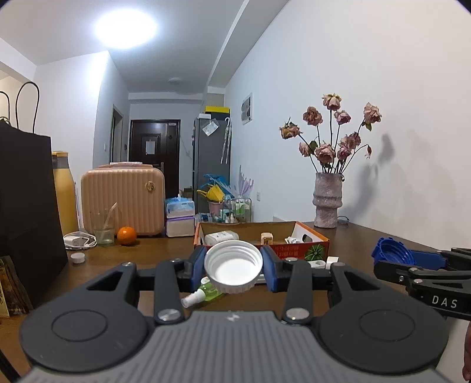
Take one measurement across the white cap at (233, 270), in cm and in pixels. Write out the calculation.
Physical span ≈ 3.4 cm
Edges: (233, 239), (233, 294)
Span in the image = 294 − 239 = 55 px
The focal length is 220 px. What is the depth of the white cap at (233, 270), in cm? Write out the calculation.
Distance = focal length × physical span ÷ span in the image = 220 × 3.4 ÷ 55 = 13.6 cm
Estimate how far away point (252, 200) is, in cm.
243.8
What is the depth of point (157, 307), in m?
0.06
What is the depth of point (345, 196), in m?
1.04
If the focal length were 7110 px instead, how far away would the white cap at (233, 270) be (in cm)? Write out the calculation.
Distance = focal length × physical span ÷ span in the image = 7110 × 3.4 ÷ 55 = 439.5 cm
